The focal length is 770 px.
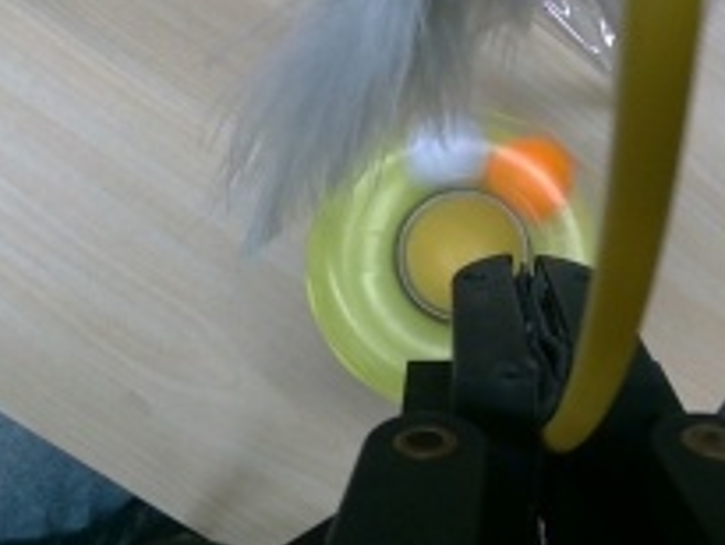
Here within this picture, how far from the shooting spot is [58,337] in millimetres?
313

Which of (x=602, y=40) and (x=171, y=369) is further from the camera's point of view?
(x=171, y=369)

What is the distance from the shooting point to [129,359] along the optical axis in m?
0.312

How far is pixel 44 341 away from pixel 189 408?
2.41 inches

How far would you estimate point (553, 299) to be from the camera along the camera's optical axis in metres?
0.113

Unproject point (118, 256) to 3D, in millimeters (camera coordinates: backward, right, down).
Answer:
(-308, -92, -6)

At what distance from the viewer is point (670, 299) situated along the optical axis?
0.961 ft

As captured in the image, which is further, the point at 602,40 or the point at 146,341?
the point at 146,341

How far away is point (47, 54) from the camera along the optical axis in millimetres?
301

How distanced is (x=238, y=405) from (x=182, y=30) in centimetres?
14.5

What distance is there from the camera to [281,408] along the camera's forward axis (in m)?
0.310

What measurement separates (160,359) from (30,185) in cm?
8.2

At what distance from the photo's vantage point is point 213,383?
0.311 m

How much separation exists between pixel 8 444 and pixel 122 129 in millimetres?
148

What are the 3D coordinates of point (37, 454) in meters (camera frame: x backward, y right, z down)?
(-0.351, -0.139, 0.079)

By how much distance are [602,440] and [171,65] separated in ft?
0.845

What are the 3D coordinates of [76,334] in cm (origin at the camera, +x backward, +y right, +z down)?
(-31.3, -10.9, 2.4)

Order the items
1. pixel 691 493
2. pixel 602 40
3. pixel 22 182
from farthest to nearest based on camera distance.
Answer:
pixel 22 182, pixel 602 40, pixel 691 493

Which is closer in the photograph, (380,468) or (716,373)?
(380,468)

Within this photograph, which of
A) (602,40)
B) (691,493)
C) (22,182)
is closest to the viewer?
(691,493)

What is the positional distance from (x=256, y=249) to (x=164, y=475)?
0.099m

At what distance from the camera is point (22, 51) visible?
0.302m

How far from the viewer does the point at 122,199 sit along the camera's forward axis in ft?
1.001
